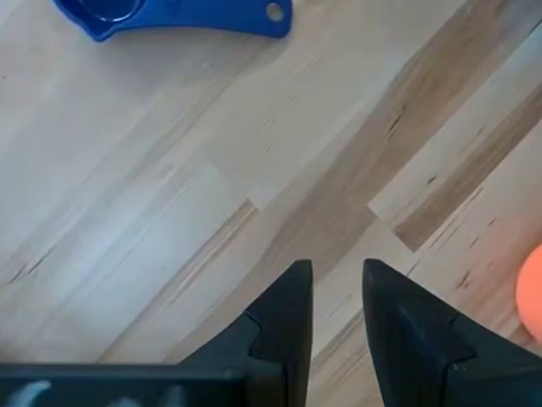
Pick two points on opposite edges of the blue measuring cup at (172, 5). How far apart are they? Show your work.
Physical size ≈ 12.5 cm
Endpoints: (57, 5), (291, 5)
Size in pixels = 291 - 57 = 234 px
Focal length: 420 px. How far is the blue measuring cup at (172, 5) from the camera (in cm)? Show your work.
Depth = focal length · physical size / size in pixels = 420 · 12.5 / 234 = 22.4 cm
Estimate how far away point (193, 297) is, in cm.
25.7
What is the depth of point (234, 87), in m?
0.25
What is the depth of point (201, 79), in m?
0.25
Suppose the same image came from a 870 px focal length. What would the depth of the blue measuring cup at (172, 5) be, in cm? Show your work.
Depth = focal length · physical size / size in pixels = 870 · 12.5 / 234 = 46.5 cm
